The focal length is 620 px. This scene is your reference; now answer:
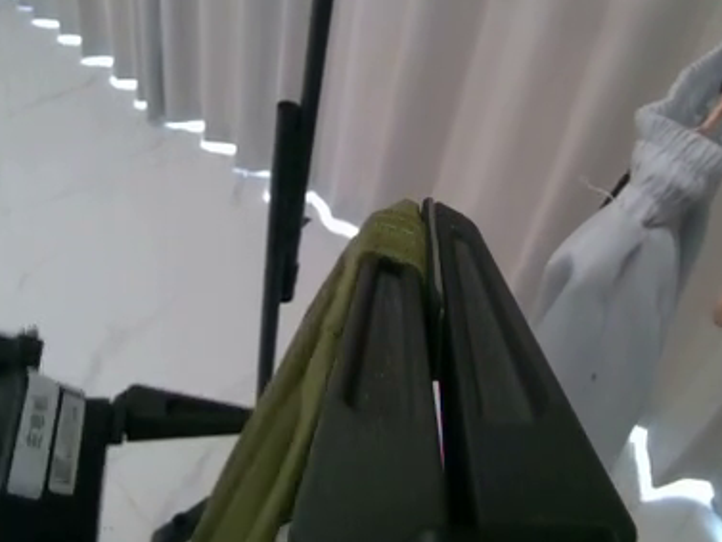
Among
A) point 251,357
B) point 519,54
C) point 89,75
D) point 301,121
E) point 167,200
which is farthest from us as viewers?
point 89,75

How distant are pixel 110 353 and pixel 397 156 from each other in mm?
746

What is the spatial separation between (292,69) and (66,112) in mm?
804

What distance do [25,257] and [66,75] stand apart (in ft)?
2.804

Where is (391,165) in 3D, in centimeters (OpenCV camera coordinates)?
(7.2, -24.4, 142.5)

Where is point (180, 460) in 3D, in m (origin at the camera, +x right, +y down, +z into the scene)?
(-0.324, 0.341, 1.141)

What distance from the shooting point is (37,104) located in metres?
1.884

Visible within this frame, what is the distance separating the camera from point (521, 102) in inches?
45.89

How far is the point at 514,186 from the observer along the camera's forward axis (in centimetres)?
126.0

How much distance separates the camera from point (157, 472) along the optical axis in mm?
1113

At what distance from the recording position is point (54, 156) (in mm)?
1731

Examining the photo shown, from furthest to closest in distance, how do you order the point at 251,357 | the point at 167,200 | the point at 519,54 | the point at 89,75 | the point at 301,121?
the point at 89,75 → the point at 167,200 → the point at 251,357 → the point at 519,54 → the point at 301,121

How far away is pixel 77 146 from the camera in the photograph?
5.817 ft

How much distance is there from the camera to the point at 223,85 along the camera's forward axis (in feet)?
5.705

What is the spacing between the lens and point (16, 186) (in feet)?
5.293

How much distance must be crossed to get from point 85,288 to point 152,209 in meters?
0.313

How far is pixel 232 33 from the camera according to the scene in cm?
162.6

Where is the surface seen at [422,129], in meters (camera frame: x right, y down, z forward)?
(0.136, -0.312, 1.353)

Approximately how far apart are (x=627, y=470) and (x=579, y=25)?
873 millimetres

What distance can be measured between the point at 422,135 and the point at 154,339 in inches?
28.67

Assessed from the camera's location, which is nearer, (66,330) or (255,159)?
(66,330)

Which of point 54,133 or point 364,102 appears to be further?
point 54,133

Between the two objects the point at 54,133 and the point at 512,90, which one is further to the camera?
the point at 54,133
